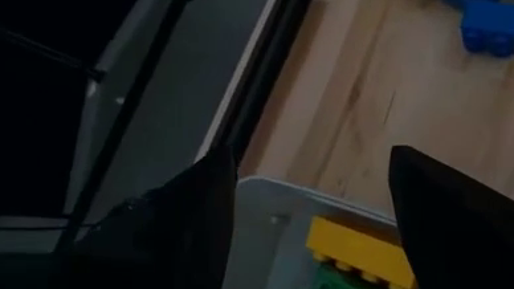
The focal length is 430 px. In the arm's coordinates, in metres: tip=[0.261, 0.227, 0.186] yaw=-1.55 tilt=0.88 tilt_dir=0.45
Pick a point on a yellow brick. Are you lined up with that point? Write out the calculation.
Yellow brick: pixel (360, 255)
Where the gripper would land if lowered vertically: (437, 234)
Gap right in the picture ≈ -0.038 m
Gap up in the picture ≈ -0.012 m
Picture right, in the arm's axes = (cos(yaw), sin(yaw)) = (cos(-1.55), sin(-1.55)) = (0.021, -1.000)
Picture up, in the arm's axes = (-sin(yaw), cos(yaw)) = (1.000, 0.021)
Move = gap right × picture right + gap up × picture up = -0.038 × (0.021, -1.000) + (-0.012) × (1.000, 0.021) = (-0.013, 0.038) m
Target = tip + move = (0.261, 0.227) + (-0.013, 0.038) = (0.248, 0.265) m
Length of the move = √((-0.013)² + 0.038²) = 0.040 m
Lined up (within 0.02 m)? 0.040 ≥ 0.02, so no
